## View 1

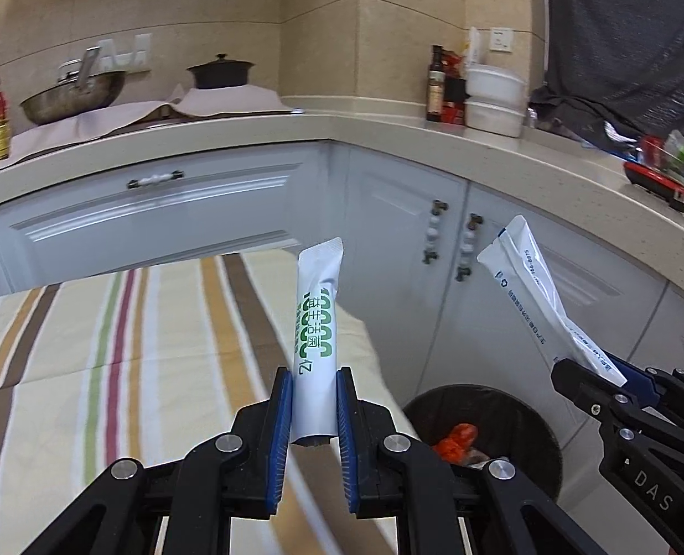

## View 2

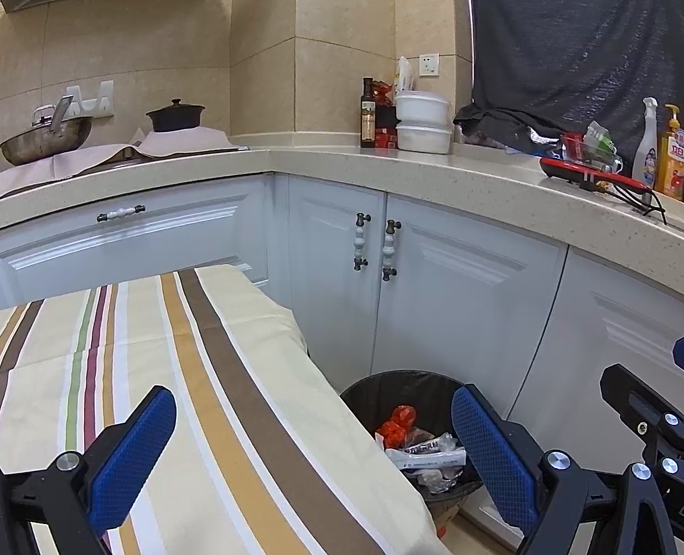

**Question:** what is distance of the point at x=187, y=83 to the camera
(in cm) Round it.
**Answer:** 108

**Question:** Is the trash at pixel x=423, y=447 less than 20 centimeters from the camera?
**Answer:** no

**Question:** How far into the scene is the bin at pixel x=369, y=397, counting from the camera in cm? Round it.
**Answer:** 55

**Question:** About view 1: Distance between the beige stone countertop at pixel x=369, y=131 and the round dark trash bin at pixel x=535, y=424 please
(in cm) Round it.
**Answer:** 60

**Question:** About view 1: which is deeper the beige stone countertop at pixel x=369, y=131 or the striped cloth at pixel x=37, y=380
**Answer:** beige stone countertop

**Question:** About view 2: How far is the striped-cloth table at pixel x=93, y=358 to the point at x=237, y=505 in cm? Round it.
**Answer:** 25

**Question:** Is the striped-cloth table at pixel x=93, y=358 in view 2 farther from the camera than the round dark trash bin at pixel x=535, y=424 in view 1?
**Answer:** no

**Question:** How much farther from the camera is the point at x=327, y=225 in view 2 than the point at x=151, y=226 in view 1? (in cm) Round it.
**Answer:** 15

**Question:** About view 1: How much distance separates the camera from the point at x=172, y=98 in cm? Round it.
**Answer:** 85

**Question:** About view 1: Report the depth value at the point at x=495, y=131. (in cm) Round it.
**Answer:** 80

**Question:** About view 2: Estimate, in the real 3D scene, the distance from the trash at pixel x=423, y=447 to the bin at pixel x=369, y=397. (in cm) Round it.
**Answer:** 13

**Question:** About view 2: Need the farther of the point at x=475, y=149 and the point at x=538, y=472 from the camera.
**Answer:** point at x=475, y=149

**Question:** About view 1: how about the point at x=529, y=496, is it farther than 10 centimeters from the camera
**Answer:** no

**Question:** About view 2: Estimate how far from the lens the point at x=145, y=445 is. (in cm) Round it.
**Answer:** 8

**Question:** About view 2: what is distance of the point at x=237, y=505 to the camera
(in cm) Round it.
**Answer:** 18

